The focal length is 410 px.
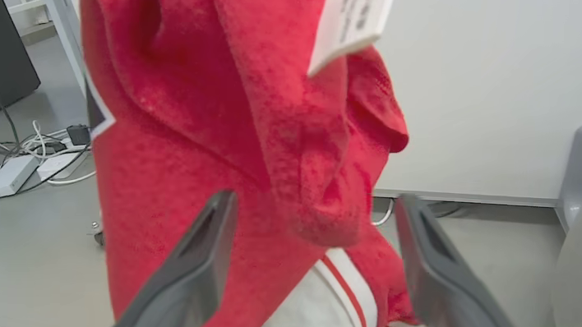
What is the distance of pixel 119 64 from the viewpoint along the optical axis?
10.9 cm

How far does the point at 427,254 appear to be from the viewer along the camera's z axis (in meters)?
0.08

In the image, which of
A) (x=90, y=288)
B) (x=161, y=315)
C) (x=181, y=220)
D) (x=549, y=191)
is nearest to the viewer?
(x=161, y=315)

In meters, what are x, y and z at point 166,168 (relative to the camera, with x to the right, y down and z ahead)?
(-0.038, 0.002, 0.127)

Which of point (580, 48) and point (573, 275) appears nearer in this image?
point (573, 275)

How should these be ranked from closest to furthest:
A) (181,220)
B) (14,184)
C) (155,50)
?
(155,50)
(181,220)
(14,184)

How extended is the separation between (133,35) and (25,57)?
2.23 m

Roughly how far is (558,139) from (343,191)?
2.372 feet

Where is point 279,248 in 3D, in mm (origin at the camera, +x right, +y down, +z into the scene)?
(-4, 32, 148)

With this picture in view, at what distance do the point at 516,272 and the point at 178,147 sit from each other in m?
0.75

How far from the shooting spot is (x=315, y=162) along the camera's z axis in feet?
0.31

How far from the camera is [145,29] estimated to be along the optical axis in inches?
4.32

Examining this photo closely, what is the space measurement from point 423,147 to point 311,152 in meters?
0.70

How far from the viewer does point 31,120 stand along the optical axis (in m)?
1.65

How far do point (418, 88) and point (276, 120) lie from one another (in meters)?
0.66

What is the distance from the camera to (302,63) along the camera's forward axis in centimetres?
9.1

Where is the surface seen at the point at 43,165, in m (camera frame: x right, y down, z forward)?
(-0.750, 0.007, 1.262)

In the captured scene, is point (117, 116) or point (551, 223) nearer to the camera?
point (117, 116)

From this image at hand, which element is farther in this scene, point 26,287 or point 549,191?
point 26,287

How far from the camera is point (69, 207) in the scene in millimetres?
1068

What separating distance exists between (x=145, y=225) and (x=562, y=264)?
0.54 metres

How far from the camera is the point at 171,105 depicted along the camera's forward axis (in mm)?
118

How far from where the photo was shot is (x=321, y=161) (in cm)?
9.6
